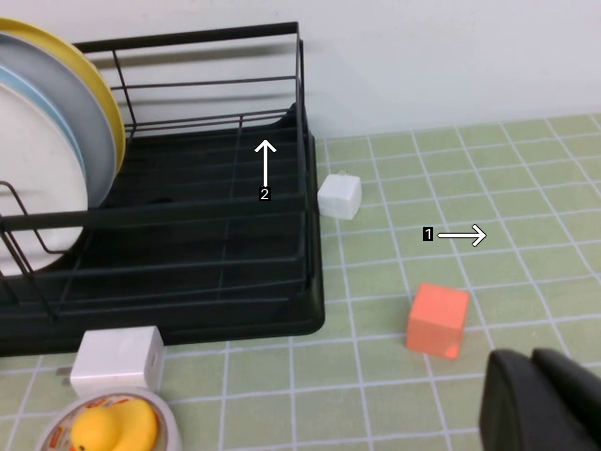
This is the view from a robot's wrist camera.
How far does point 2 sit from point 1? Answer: 27.2 centimetres.
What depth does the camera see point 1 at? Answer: 55.6 centimetres.
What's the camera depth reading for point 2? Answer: 67.3 centimetres.
